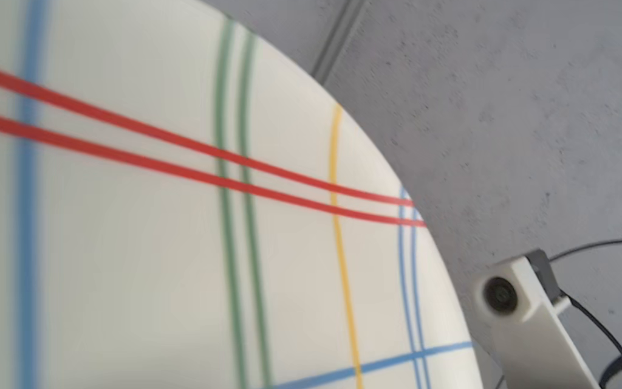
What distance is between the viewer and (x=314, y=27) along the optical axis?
0.709 meters

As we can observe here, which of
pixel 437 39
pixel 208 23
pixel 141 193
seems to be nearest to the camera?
pixel 141 193

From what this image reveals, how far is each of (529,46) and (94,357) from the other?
663 mm

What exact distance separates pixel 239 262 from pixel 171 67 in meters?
0.051

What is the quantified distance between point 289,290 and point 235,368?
0.089 feet

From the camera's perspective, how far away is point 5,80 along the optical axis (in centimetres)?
8.6

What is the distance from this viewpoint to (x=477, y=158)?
65.0 centimetres

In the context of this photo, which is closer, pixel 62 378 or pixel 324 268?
pixel 62 378

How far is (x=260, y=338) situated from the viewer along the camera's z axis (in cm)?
10.9

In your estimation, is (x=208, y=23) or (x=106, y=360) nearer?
(x=106, y=360)

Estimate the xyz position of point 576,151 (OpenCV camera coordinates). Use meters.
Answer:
(0.385, -0.057, 0.565)

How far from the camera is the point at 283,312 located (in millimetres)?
116

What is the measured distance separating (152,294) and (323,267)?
0.057m

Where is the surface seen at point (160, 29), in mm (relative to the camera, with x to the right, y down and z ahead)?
(-38, -39, 116)

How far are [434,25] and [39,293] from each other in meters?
0.690

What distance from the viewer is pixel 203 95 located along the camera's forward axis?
11.9cm

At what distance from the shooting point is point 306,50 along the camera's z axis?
0.734 metres

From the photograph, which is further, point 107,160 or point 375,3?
point 375,3

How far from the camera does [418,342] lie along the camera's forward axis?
15.8 centimetres

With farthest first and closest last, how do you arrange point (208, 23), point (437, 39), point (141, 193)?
point (437, 39)
point (208, 23)
point (141, 193)

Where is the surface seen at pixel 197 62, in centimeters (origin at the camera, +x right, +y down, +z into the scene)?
(-3.1, -3.3, 12.1)

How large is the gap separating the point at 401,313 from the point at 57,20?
132mm

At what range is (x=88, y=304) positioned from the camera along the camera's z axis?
0.272 ft
